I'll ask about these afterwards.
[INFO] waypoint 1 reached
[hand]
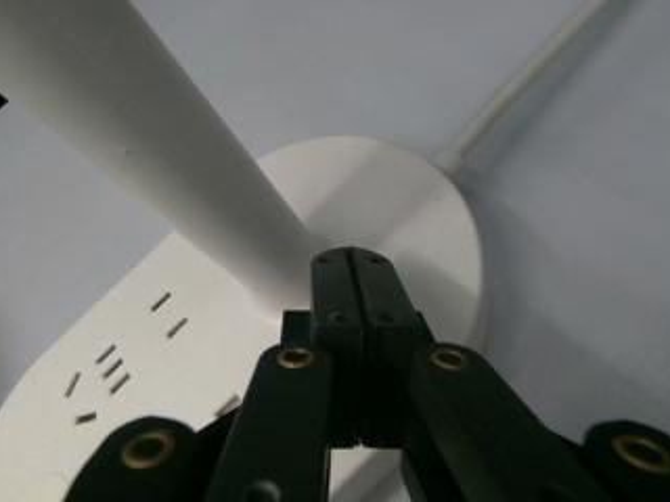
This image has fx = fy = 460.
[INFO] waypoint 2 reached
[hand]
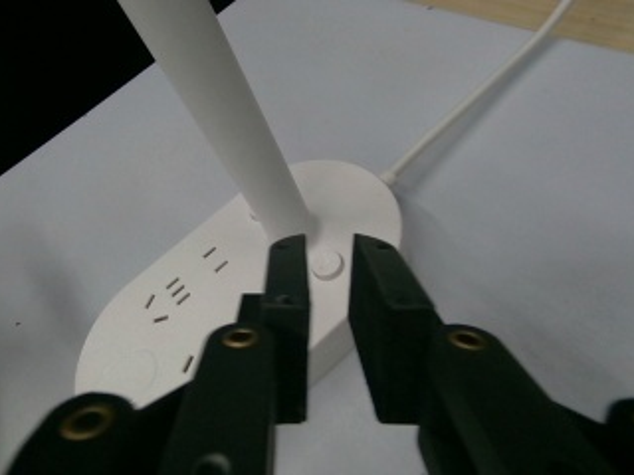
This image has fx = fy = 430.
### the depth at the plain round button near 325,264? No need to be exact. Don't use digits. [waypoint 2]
One hundred ninety-four millimetres

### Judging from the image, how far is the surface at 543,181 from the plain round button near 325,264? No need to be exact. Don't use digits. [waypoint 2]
One hundred twenty-one millimetres

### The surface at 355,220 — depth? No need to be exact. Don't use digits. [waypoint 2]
Two hundred five millimetres

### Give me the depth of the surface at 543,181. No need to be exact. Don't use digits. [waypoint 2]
Two hundred twenty-five millimetres

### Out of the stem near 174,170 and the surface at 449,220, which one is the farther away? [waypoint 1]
The surface at 449,220

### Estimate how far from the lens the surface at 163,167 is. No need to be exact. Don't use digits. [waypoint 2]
Three hundred twenty-two millimetres

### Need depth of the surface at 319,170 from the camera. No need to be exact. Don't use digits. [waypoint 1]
One hundred forty-six millimetres

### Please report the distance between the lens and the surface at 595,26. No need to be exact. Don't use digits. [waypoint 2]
Two hundred seventy-four millimetres

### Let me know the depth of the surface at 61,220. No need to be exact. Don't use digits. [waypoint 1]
Two hundred thirty-three millimetres

